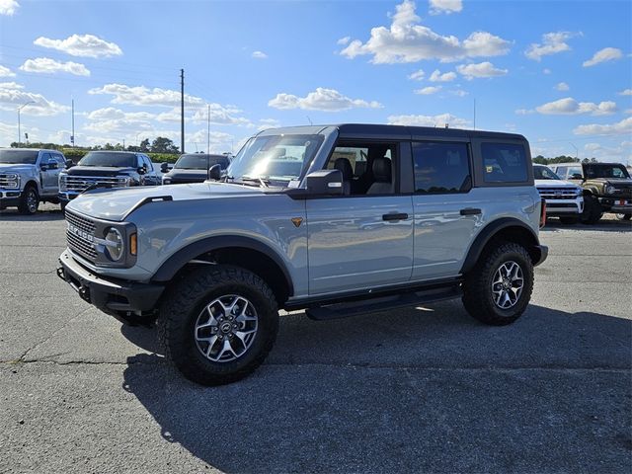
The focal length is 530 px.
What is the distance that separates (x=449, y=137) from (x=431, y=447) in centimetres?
322

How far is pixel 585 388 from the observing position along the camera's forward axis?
13.5 ft

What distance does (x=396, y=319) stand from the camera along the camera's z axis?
586 centimetres

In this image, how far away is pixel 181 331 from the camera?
3.80 metres

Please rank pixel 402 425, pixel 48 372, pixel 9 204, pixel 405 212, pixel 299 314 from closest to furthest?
pixel 402 425 → pixel 48 372 → pixel 405 212 → pixel 299 314 → pixel 9 204

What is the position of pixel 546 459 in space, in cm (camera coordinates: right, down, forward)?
(137, 132, 312)

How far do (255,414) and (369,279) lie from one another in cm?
173

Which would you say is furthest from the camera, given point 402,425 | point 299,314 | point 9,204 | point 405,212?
point 9,204

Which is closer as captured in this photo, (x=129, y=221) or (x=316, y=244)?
(x=129, y=221)

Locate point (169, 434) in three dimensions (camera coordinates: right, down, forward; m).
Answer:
(-0.91, 1.24, 3.28)

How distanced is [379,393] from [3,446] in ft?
8.05

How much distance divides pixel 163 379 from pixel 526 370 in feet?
9.81

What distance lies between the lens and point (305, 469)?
2941 mm

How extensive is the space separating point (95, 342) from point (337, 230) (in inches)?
97.0

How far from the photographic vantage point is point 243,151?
18.2 ft

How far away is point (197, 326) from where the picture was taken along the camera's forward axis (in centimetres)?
391

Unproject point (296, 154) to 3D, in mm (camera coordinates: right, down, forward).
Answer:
(-175, -751, 4789)

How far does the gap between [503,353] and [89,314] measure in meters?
4.25

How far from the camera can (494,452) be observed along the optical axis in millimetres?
3166

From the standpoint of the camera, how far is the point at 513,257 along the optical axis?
566cm

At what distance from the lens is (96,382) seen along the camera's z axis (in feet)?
13.1

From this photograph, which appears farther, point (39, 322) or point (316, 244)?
point (39, 322)

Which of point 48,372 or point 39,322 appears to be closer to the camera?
point 48,372
